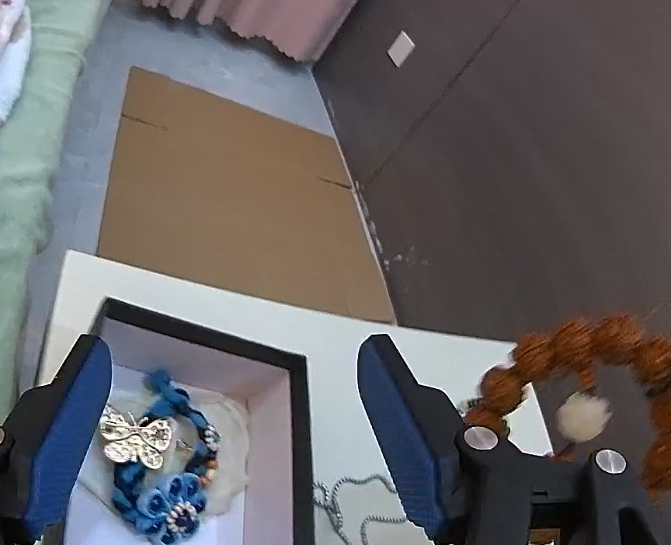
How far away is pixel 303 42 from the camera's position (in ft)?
5.11

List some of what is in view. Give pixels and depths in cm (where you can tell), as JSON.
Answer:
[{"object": "silver chain", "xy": [351, 519]}, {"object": "black box", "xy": [305, 463], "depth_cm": 20.8}, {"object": "silver butterfly brooch", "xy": [139, 439], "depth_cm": 20.4}, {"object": "blue flower bracelet", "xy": [168, 513]}]

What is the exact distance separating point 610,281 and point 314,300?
602 millimetres

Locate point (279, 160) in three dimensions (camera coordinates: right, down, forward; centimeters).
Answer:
(-14.8, -30.1, 125.8)

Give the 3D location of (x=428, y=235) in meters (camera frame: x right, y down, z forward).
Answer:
(0.222, -0.083, 1.124)

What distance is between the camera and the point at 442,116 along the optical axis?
45.24 inches

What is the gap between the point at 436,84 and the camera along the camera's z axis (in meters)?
1.18

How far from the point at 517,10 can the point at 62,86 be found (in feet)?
3.39

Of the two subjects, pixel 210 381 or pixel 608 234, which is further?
pixel 608 234

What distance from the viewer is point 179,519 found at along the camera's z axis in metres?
0.19

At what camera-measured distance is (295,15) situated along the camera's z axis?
148.0 centimetres

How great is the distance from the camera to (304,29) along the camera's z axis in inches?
59.86

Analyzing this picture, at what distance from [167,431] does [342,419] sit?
12.7 cm

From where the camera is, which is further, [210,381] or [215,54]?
[215,54]

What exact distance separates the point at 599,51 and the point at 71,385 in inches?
40.33

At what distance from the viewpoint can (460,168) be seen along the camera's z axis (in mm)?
1074

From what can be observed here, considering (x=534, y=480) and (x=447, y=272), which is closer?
(x=534, y=480)

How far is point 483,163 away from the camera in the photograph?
40.14 inches
